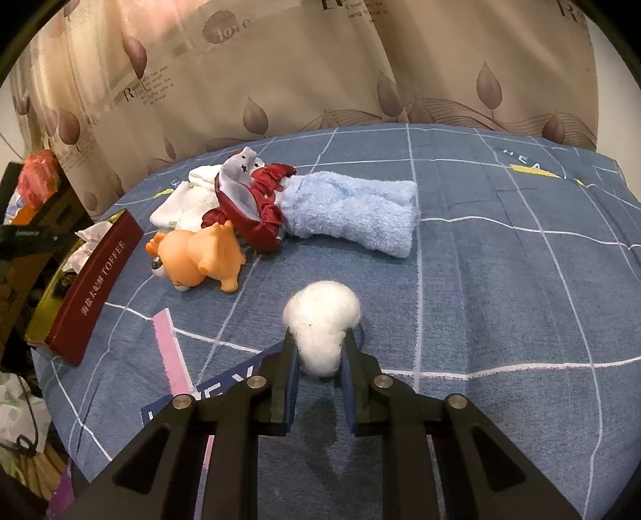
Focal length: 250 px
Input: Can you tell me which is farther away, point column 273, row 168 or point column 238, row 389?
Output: Point column 273, row 168 is farther.
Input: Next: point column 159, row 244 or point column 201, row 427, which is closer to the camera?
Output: Looks like point column 201, row 427.
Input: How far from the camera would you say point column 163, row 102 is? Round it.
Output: About 39 cm.
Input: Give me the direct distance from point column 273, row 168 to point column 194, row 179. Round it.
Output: The distance is about 9 cm.
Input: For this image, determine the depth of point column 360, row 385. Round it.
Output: Looks like 8 cm.
